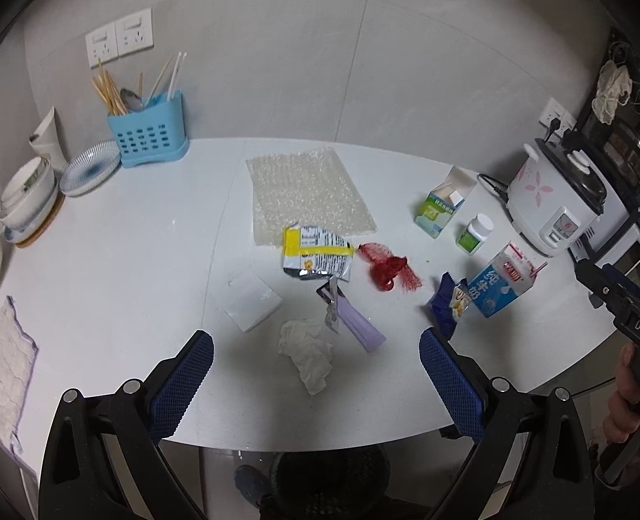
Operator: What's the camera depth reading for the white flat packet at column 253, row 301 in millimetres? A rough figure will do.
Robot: Its depth is about 301 millimeters.
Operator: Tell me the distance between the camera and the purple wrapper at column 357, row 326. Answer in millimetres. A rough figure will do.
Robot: About 299 millimeters from the camera.
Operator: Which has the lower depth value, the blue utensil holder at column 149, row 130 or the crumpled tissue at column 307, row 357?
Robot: The crumpled tissue, I think.
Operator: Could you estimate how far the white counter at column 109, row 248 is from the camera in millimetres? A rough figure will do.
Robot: 303 millimeters or so.
